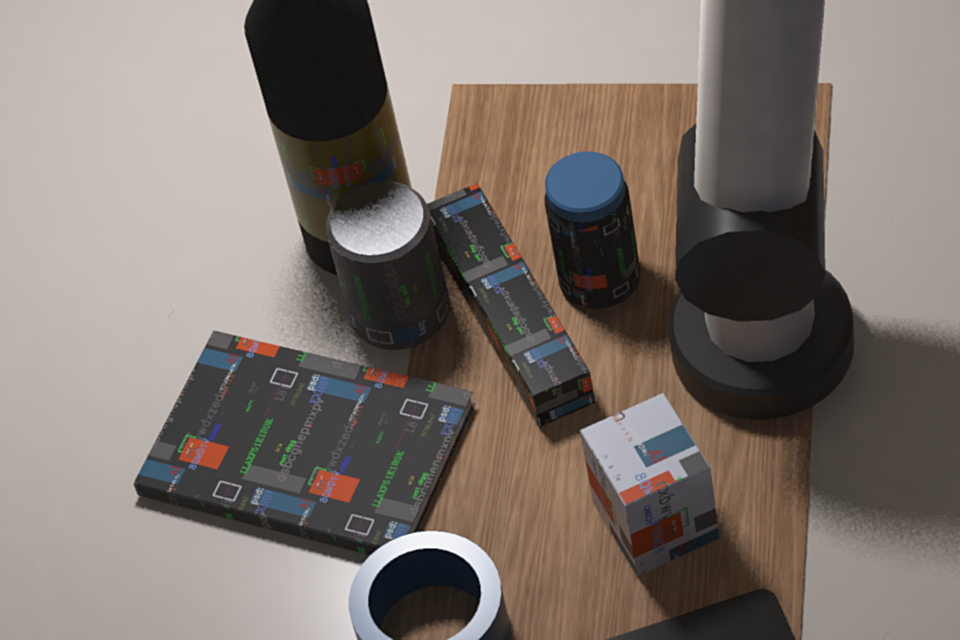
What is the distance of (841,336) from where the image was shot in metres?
2.058

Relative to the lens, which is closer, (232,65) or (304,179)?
(304,179)

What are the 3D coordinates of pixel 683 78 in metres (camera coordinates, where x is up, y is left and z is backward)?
(0.185, -0.156, -2.272)

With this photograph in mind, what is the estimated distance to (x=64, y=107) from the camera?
234.0 centimetres

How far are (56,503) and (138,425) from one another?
8.4 centimetres

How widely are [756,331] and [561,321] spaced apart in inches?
6.86

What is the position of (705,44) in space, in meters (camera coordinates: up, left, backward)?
(0.170, -0.140, -1.833)

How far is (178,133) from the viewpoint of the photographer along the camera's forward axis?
90.83 inches

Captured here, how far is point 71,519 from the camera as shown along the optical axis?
209.6 centimetres

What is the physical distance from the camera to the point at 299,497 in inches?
81.13

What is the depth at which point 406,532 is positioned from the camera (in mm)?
2031

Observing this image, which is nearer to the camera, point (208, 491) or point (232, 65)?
point (208, 491)

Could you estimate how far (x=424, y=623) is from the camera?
78.84 inches

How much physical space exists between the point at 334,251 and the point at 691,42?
1.250ft

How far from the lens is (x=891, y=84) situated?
224.1 centimetres

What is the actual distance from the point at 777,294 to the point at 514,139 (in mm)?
356

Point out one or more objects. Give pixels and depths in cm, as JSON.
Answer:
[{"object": "jar", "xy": [592, 230], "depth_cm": 206.7}, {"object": "box", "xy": [650, 484], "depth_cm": 194.1}]
